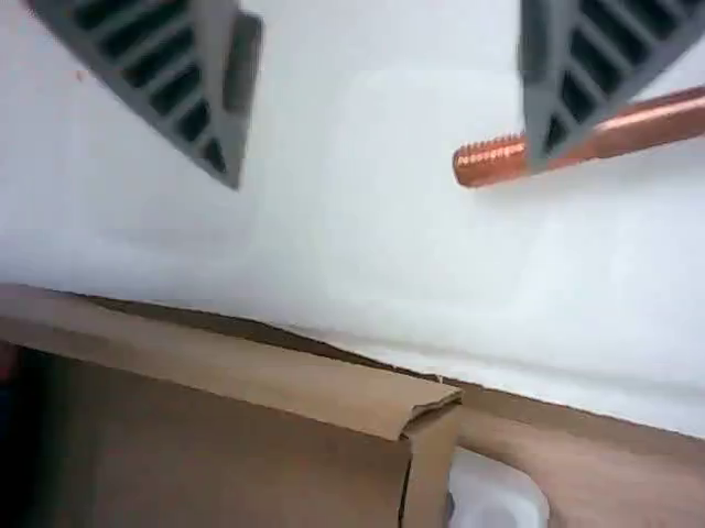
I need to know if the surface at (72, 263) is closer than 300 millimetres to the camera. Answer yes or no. Yes.
